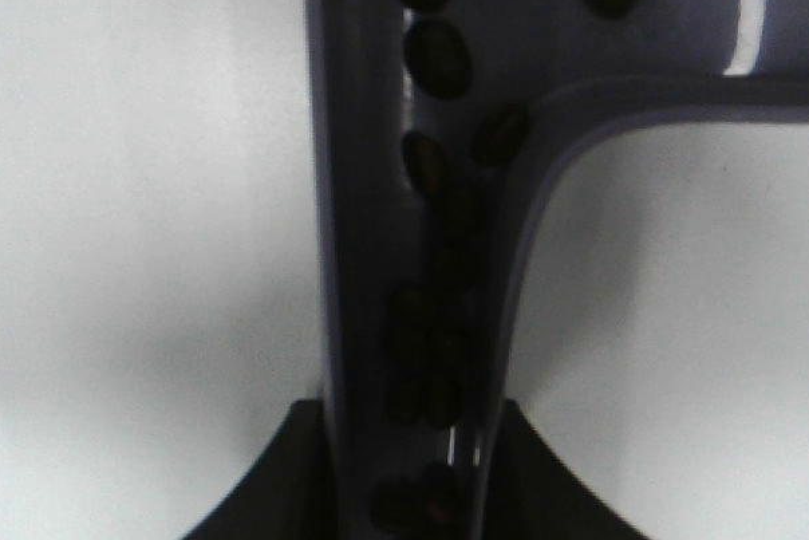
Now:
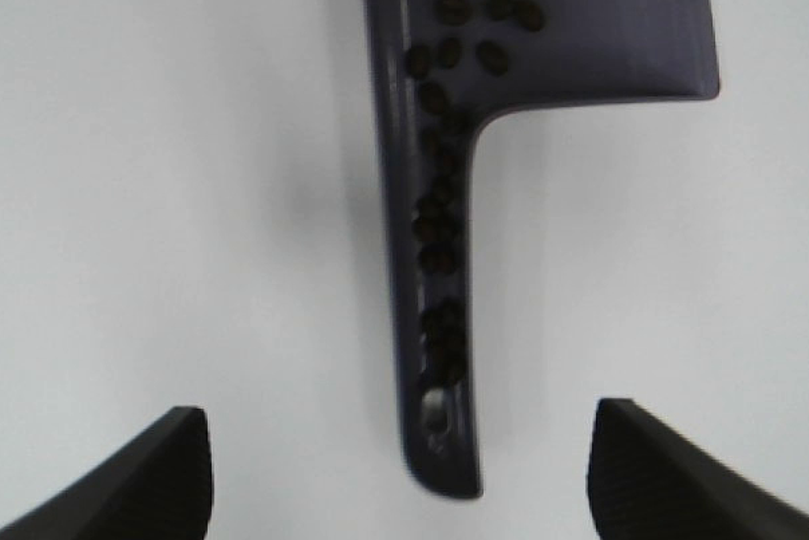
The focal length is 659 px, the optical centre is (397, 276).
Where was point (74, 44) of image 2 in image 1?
out of view
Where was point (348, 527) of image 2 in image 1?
out of view
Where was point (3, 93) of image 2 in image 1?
out of view
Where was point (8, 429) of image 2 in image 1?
out of view
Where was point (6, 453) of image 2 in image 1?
out of view
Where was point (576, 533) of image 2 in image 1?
out of view
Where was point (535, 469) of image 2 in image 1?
out of view
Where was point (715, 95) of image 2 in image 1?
out of view
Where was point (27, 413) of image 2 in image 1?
out of view
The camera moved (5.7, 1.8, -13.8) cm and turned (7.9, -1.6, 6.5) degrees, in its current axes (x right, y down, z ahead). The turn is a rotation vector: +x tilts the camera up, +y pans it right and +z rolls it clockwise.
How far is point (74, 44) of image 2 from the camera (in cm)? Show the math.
Match in image 1: out of view, so can't triangulate
Depth by eye ≈ 23.1 cm
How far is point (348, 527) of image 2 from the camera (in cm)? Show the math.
Match in image 1: out of view, so can't triangulate
Depth by eye ≈ 29.8 cm
